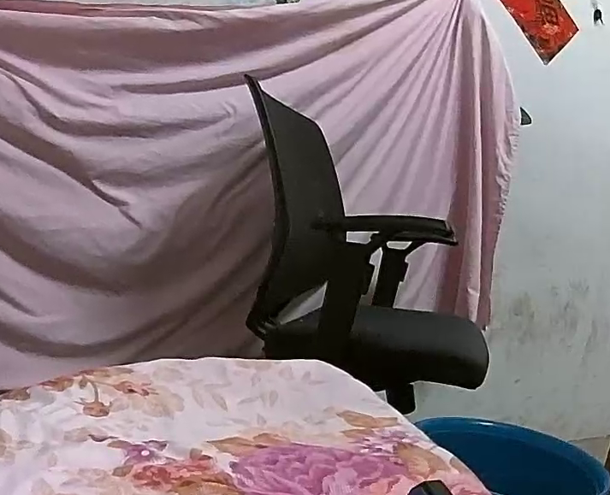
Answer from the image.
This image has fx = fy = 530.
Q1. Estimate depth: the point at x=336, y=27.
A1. About 4.7 ft.

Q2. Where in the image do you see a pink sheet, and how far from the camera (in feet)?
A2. x=143, y=185, 4.1 ft

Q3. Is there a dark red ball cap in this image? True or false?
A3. False.

